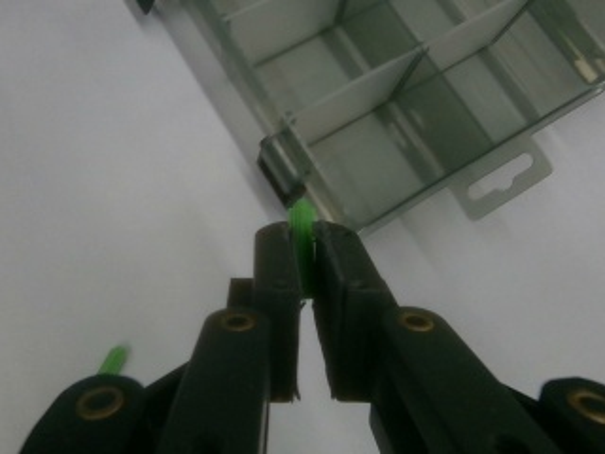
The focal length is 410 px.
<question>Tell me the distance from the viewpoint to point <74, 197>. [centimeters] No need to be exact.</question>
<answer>17</answer>
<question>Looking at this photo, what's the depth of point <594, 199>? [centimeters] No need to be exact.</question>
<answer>21</answer>
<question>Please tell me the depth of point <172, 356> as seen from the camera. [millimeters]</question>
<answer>167</answer>
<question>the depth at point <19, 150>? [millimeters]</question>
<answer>175</answer>
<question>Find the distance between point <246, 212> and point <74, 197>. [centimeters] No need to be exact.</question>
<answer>8</answer>
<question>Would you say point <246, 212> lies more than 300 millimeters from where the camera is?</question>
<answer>No</answer>
